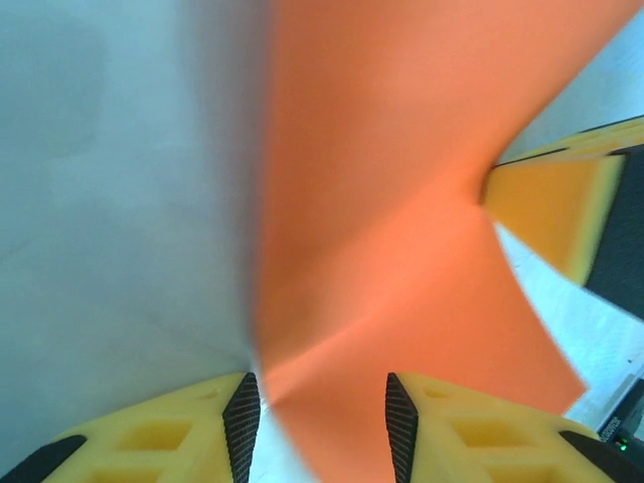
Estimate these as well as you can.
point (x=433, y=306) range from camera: 0.133 m.
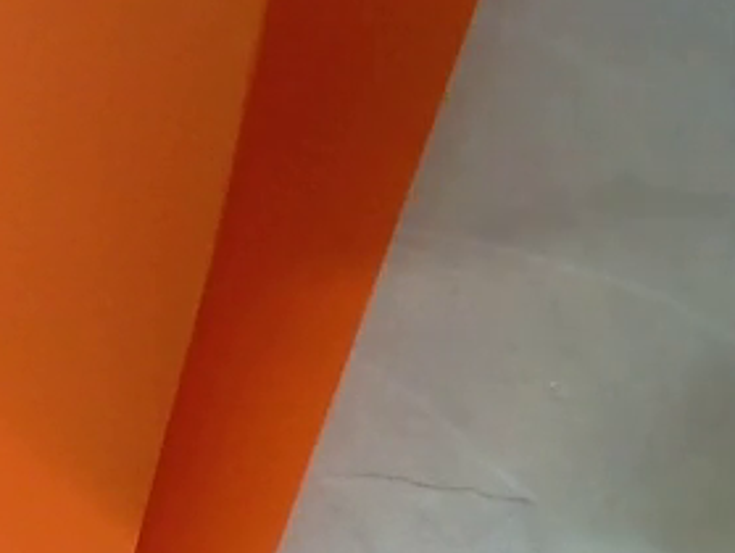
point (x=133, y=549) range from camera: 0.128 m.
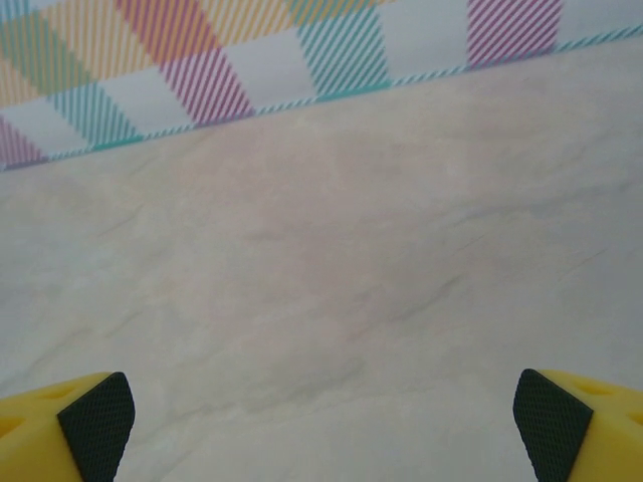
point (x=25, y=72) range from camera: 0.485 m.
